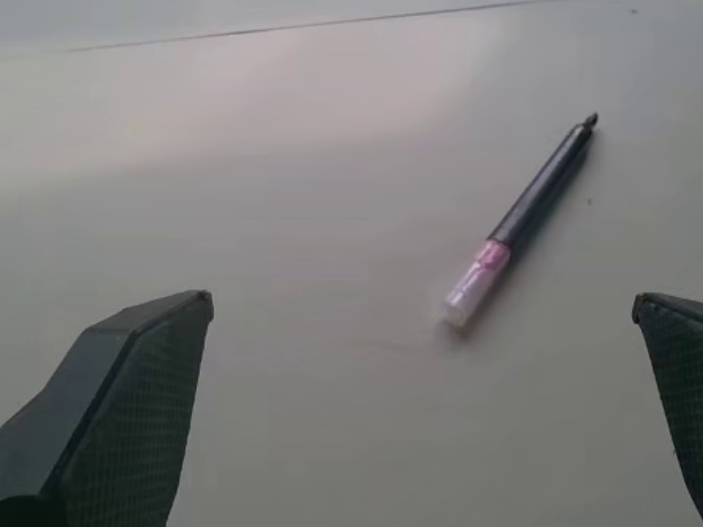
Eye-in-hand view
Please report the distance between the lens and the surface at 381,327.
About 17.4cm.
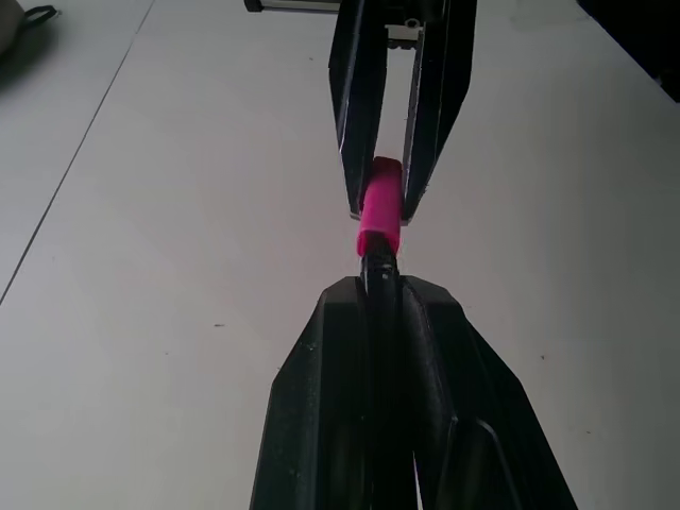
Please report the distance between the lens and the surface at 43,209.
About 25.0cm.
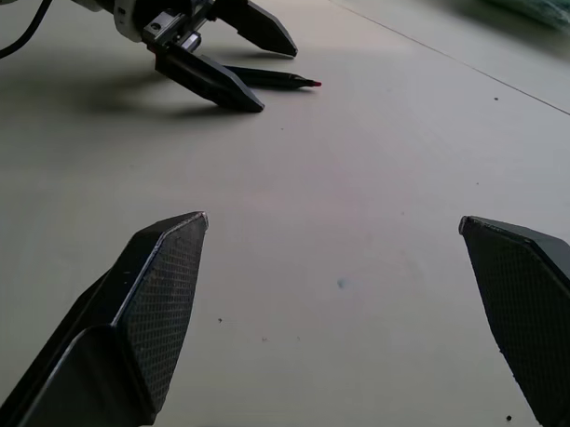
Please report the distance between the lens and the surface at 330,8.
About 38.7cm.
